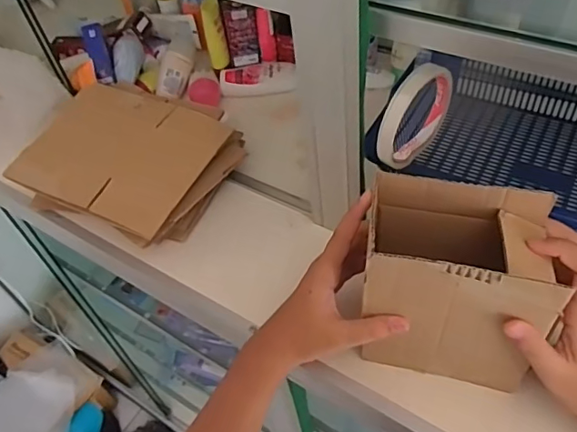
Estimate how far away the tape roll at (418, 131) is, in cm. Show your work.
Edge pixels: (443, 67), (383, 163)
Actual size ≈ 9.4 cm
Size in pixels = √((443 − 383)² + (163 − 67)²) = 113 px
Focal length ≈ 510 px
Depth = focal length × actual size ÷ size in pixels = 510 × 9.4 ÷ 113 = 42.4 cm
